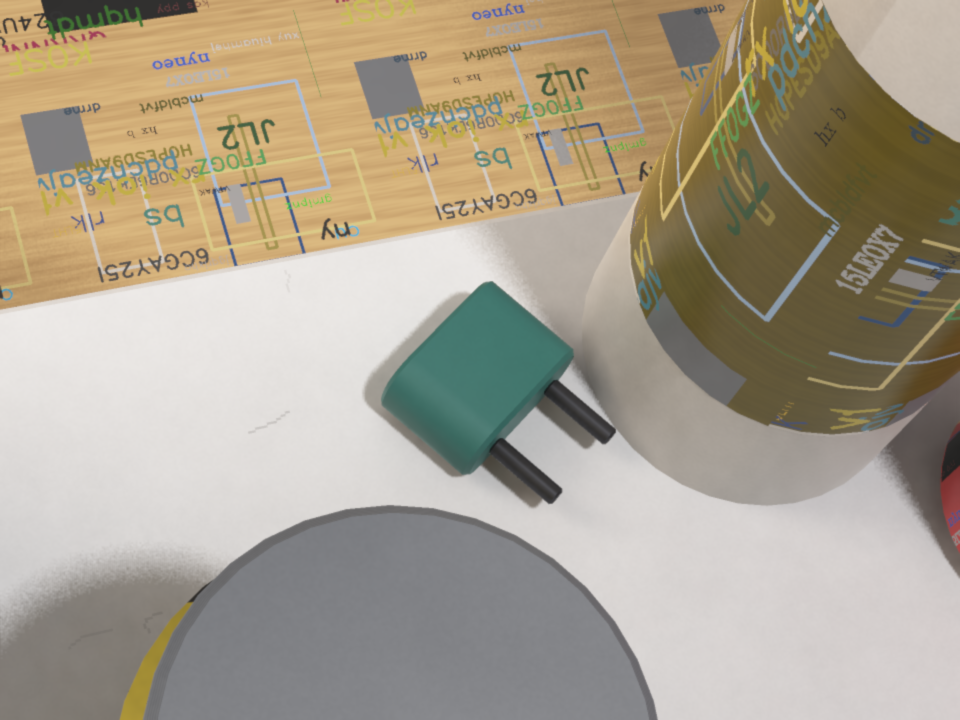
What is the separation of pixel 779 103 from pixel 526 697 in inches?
4.54

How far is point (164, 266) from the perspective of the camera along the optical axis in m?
1.198

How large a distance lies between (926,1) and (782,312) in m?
0.092

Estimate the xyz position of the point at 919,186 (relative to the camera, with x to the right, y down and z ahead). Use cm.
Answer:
(7.2, -2.8, 35.7)

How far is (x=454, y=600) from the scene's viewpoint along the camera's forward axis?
323 millimetres

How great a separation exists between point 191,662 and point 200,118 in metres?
0.955

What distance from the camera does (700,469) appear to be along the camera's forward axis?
46.8cm

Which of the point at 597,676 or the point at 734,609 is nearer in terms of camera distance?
the point at 597,676

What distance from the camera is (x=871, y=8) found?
0.337m

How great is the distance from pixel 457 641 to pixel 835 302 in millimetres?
113

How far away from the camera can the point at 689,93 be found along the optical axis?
51.90 inches

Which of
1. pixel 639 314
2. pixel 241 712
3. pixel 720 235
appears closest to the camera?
pixel 241 712

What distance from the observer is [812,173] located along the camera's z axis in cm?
37.1

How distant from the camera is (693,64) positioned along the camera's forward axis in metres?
1.328

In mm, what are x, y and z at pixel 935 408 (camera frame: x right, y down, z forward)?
(104, 11, 498)

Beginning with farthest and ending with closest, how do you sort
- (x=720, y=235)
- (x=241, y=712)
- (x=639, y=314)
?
(x=639, y=314), (x=720, y=235), (x=241, y=712)

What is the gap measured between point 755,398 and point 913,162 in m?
0.091

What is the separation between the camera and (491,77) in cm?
129.4

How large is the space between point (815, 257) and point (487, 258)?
11.9 centimetres

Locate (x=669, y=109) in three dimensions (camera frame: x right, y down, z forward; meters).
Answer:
(0.114, -0.151, 1.310)

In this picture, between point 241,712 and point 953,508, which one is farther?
point 953,508

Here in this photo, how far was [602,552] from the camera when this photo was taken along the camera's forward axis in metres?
0.466

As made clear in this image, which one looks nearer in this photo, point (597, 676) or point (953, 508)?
point (597, 676)
